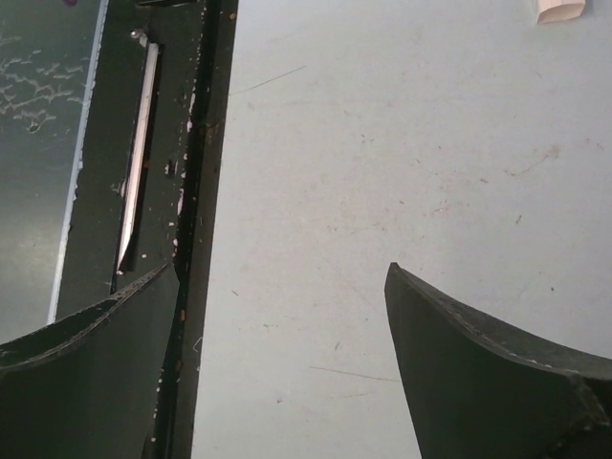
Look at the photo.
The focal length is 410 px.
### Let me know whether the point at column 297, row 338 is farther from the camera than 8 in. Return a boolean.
true

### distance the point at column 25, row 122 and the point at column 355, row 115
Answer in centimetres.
35.7 cm

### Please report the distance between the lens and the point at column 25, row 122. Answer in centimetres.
43.0 cm

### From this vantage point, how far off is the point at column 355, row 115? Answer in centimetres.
35.2 cm

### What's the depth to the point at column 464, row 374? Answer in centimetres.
8.7 cm

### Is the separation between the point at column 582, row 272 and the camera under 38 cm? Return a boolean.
true

